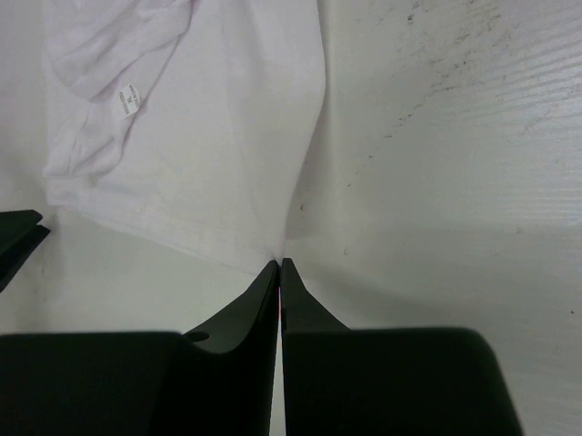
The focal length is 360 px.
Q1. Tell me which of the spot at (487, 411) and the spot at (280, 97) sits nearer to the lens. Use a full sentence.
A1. Looking at the spot at (487, 411) and the spot at (280, 97), what sits nearer the lens is the spot at (487, 411).

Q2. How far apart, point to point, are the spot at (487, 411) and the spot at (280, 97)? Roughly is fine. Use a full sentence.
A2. The estimated distance from the spot at (280, 97) to the spot at (487, 411) is 7 in.

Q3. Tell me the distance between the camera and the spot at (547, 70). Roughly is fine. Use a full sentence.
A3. Measured from the camera, the spot at (547, 70) is 5 in away.

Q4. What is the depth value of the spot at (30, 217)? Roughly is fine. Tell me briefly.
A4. The spot at (30, 217) is at a depth of 14 in.

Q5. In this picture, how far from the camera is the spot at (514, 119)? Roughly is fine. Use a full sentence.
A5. The range from the camera to the spot at (514, 119) is 5 in.

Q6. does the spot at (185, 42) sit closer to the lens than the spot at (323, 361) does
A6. no

